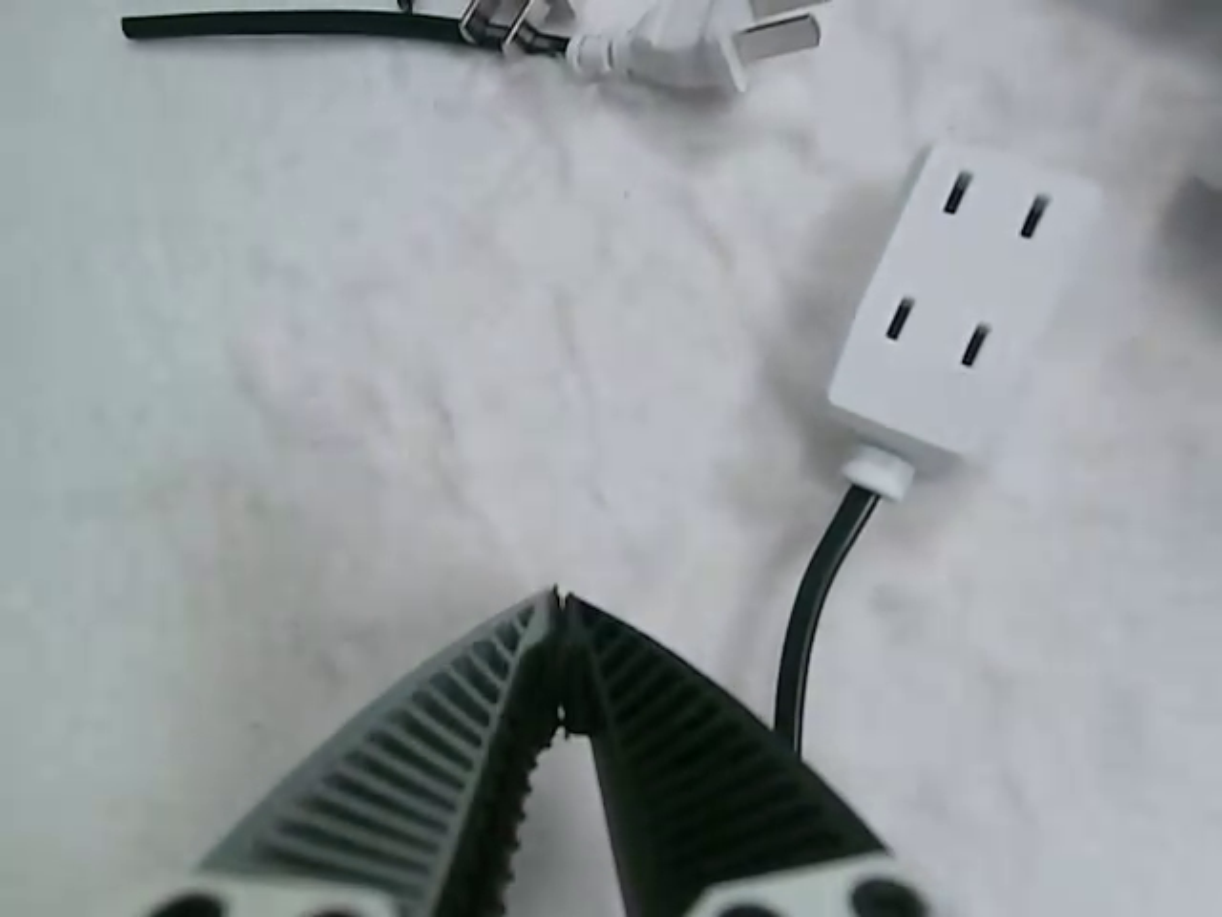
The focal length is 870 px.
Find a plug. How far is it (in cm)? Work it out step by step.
Position in the image: (690, 42)
Endpoints: (569, 45), (814, 45)
Span in the image = 814 - 569 = 245 px
Actual span ≈ 4.5 cm
Distance from the camera = focal length * actual span / span in the image = 870 * 4.5 / 245 = 16.0 cm
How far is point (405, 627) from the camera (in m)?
0.162
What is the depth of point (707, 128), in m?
0.156
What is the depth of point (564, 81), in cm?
16.6
